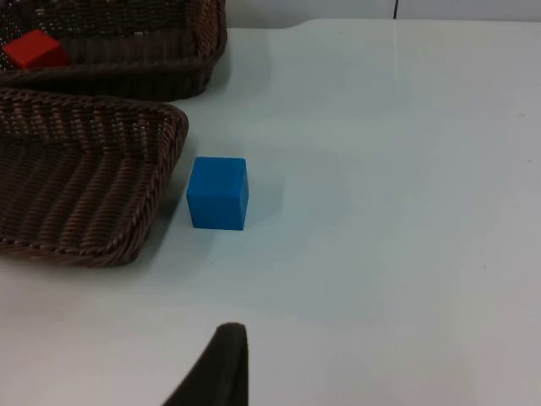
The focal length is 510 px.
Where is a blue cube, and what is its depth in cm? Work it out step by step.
Position in the image: (217, 192)
Edges: (216, 229), (217, 158)
Size in the image = √((217 − 216)² + (229 − 158)²) = 71 px
Physical size ≈ 6.8 cm
Depth = focal length × physical size / size in the image = 510 × 6.8 / 71 = 48.8 cm
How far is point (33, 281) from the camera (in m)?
0.47
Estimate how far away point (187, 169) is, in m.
0.55
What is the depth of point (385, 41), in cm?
68.5
